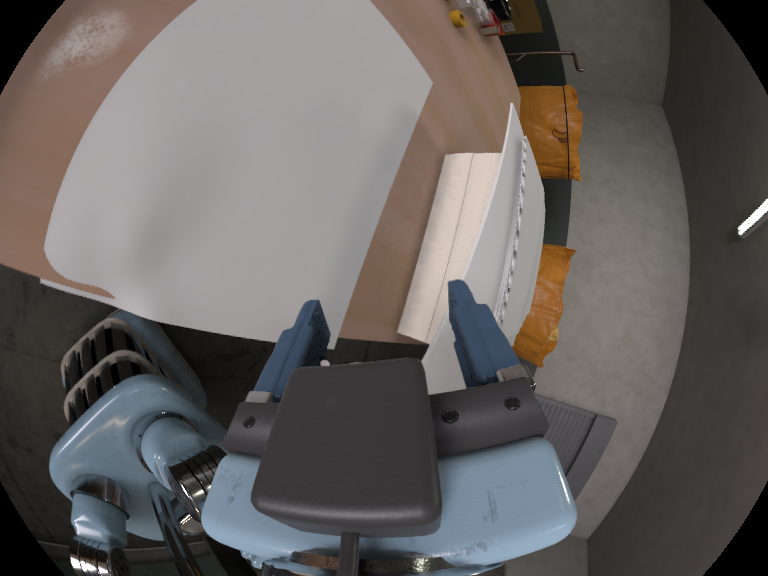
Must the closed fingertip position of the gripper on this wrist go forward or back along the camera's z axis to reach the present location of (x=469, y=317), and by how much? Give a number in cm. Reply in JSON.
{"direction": "back", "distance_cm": 4.4}

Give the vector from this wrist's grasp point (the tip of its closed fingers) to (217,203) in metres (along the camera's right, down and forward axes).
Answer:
(-0.161, -0.094, 0.046)

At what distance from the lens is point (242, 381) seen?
100.7cm

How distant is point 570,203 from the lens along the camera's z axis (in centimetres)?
288.2

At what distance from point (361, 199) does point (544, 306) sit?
1.315 meters

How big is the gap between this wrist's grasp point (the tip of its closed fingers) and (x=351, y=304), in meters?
0.229

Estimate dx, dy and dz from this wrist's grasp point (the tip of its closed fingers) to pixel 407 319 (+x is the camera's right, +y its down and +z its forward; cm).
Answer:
(4.3, 4.6, 32.6)

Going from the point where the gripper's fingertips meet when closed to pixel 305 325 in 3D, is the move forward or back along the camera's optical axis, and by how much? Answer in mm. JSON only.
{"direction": "back", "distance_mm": 27}

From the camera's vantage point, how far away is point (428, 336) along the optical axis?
0.453 metres

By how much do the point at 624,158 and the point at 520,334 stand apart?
3.782 metres

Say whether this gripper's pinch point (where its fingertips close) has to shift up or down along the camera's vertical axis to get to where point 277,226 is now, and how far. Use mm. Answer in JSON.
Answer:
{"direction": "up", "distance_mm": 81}

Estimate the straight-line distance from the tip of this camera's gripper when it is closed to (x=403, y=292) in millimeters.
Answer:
323

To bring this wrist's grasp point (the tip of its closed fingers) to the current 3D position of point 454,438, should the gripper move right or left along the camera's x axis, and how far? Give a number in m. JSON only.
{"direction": "right", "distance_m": 0.017}

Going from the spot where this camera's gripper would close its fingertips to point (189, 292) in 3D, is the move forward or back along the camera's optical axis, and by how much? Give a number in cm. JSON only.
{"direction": "forward", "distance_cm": 4.2}

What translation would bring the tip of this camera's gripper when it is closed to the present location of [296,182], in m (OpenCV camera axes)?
(-0.100, -0.133, 0.108)

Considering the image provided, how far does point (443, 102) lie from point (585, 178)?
387.6 centimetres

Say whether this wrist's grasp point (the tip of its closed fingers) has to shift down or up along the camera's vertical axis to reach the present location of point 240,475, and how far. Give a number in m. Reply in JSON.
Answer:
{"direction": "down", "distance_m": 0.037}

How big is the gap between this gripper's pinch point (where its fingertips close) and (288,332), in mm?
60

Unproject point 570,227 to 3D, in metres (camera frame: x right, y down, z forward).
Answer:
(2.570, -0.834, 2.859)

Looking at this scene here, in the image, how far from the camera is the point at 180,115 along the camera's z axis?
14.4cm
